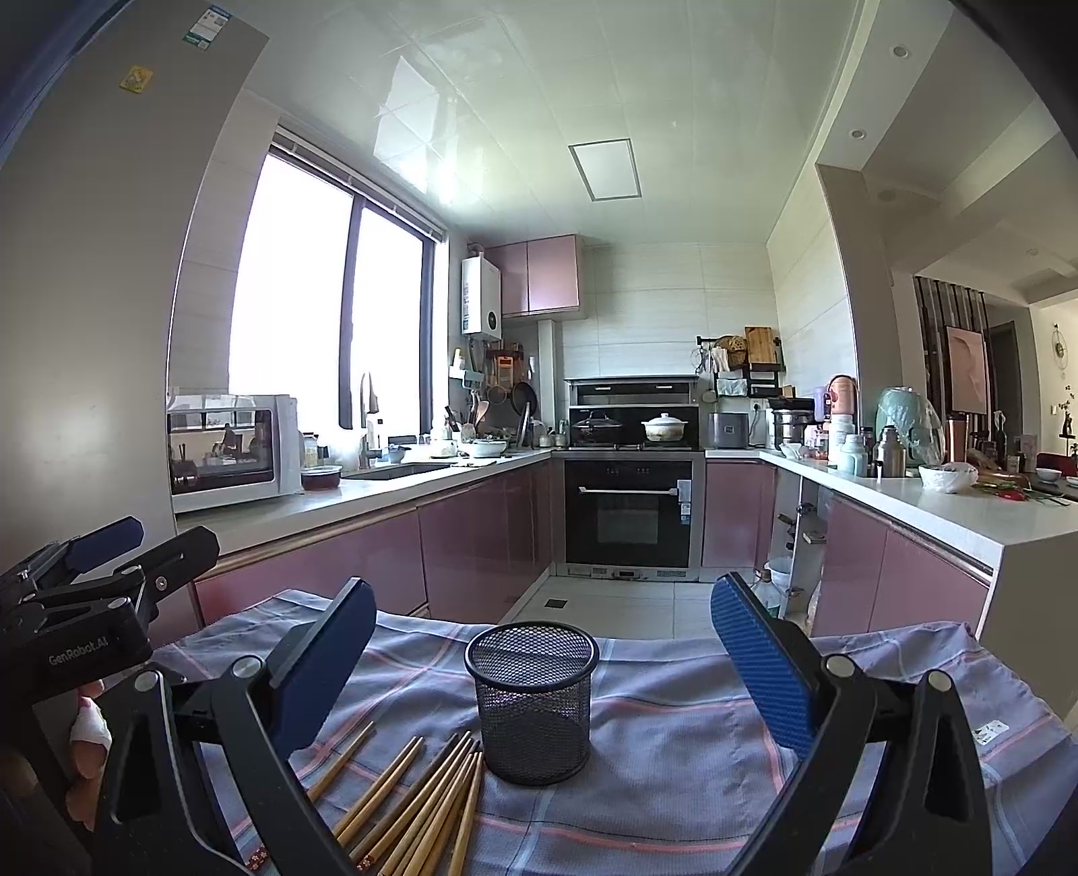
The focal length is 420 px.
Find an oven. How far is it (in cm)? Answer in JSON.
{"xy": [634, 509], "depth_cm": 237.3}
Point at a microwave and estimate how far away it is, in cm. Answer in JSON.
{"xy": [234, 448], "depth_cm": 72.7}
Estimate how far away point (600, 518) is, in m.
2.441
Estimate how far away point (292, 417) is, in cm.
89.2
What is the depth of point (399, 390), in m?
2.231
